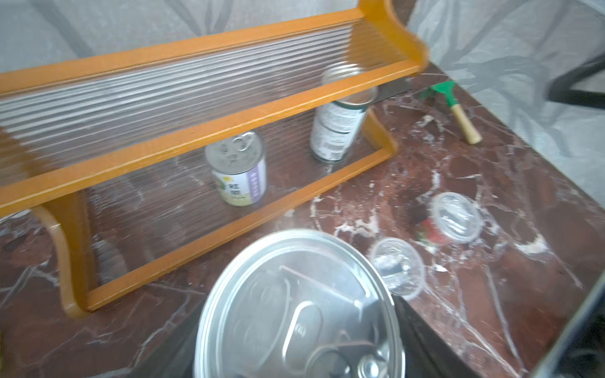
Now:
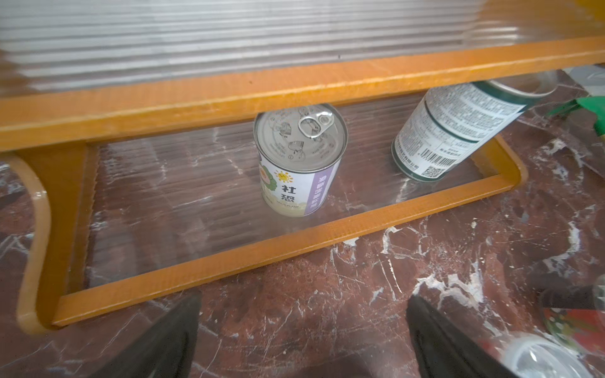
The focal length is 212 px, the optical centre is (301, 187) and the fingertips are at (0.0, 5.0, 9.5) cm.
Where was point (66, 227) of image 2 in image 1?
[76, 248]
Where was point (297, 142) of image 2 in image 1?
[232, 155]
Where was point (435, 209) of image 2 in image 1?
[341, 180]
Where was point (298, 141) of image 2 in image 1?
[233, 155]
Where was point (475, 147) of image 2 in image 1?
[350, 136]
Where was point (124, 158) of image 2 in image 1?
[106, 192]
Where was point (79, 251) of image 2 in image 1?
[89, 263]
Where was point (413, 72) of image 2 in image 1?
[279, 110]
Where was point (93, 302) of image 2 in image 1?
[111, 290]
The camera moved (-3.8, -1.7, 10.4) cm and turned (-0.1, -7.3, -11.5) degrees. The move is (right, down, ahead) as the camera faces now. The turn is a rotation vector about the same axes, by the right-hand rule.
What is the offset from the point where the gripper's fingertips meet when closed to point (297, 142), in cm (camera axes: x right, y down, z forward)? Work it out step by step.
In image 1: (232, 155)
Lens distortion: small
With the camera's turn undone = (232, 155) rotated by (0.1, 7.3, 11.5) degrees = (268, 146)
Shift in x = 268 - 297 = -29 px
Pixels from centre = 268 - 301 = -33 px
Depth = (focal length * move right - pixels from centre * move ahead) / shift = (212 * (-3.8) - (-33) * 10.4) / (-29) = (-805.6 - (-343.2)) / (-29) = -462.4 / (-29) = 15.9 cm
Right of the camera ~ -0.3 cm
Down from the camera ~ -3.2 cm
Offset = (right, down, depth) - fingertips = (-0.3, -3.2, 15.9) - (0.0, 5.0, 9.5) = (-0.3, -8.2, 6.4) cm
If I closed now, would that point be between the fingertips? no
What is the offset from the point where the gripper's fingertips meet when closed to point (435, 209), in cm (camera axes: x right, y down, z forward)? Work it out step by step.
In image 1: (341, 180)
Lens distortion: small
With the camera's turn undone = (341, 180) rotated by (0.1, 7.3, 11.5) degrees = (370, 191)
Shift in x = 370 - 435 = -65 px
Pixels from centre = 370 - 301 = 69 px
Depth = (focal length * move right - pixels from centre * move ahead) / shift = (212 * (-3.8) - 69 * 10.4) / (-65) = (-805.6 - 717.6) / (-65) = -1523.2 / (-65) = 23.4 cm
Right of the camera ~ 14.8 cm
Down from the camera ~ 2.2 cm
Offset = (right, down, depth) - fingertips = (14.8, 2.2, 23.4) - (0.0, 5.0, 9.5) = (14.8, -2.8, 13.9) cm
If I closed now, would that point be between the fingertips? no
